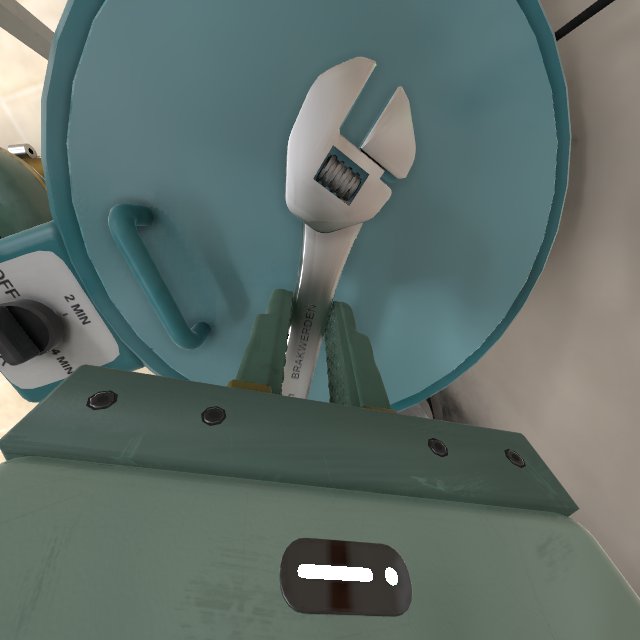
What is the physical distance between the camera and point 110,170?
0.529 feet

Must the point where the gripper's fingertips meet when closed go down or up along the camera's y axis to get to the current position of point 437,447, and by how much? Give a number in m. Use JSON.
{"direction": "down", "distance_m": 0.034}

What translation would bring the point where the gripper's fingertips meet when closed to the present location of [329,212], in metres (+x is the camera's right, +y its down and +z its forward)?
(0.010, -0.044, -0.027)

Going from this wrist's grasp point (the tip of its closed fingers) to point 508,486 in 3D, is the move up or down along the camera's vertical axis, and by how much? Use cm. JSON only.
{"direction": "down", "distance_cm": 4.1}

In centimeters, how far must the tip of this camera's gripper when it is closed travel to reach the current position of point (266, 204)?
7.7

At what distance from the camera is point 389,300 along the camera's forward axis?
0.204 m

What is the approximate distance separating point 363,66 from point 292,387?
151mm

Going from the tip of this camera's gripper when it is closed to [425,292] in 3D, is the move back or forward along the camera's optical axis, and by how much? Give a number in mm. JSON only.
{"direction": "forward", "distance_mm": 52}

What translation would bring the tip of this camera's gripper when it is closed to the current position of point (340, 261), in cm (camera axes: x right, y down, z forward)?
(1.6, -2.4, -1.5)

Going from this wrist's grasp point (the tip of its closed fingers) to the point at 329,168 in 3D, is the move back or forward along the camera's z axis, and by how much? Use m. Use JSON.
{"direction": "back", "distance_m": 0.032}

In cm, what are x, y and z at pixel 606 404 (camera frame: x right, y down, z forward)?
(34.2, 10.1, 33.1)

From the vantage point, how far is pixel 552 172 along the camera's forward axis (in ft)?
0.609

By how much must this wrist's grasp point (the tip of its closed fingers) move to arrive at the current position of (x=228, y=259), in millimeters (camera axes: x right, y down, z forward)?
(-55, -35, 31)

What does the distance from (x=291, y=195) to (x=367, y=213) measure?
35mm

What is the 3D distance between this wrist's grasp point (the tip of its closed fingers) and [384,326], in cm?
8.1

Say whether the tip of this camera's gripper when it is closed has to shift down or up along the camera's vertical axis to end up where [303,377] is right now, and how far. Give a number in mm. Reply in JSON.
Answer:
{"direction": "down", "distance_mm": 37}

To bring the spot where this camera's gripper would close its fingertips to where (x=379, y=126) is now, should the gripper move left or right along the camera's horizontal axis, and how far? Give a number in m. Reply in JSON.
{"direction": "right", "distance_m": 0.031}

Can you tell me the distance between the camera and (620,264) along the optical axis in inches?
10.45

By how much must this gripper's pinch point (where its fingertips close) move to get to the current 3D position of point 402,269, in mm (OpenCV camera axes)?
(65, -31, 45)

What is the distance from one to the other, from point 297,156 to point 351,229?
3.9cm
